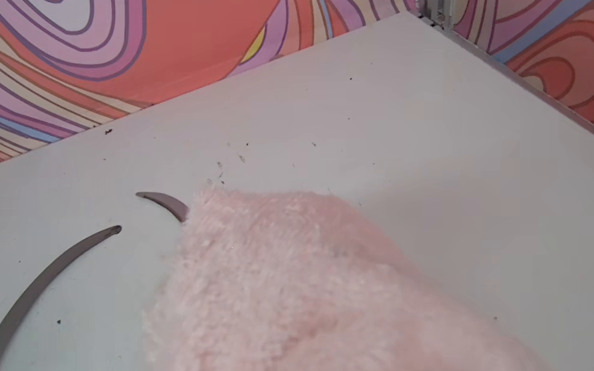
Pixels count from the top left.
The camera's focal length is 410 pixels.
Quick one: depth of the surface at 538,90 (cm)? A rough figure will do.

50 cm

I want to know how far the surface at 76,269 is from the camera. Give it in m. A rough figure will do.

0.35 m

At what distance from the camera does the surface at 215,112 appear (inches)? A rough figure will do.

19 in

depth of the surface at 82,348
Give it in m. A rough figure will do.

0.30 m

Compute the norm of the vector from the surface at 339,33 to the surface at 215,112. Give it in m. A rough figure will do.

0.22 m

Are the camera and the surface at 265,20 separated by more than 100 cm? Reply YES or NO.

NO

